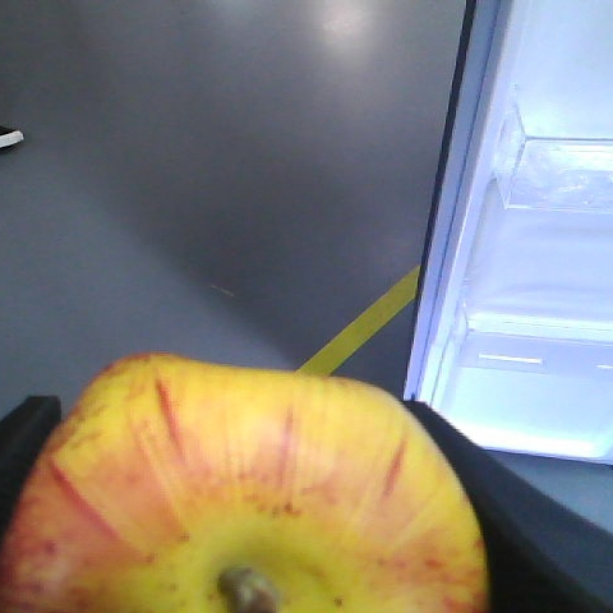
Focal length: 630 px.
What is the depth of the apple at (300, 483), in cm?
8.6
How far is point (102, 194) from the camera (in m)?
1.769
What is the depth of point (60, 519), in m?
0.079
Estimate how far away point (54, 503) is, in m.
0.080
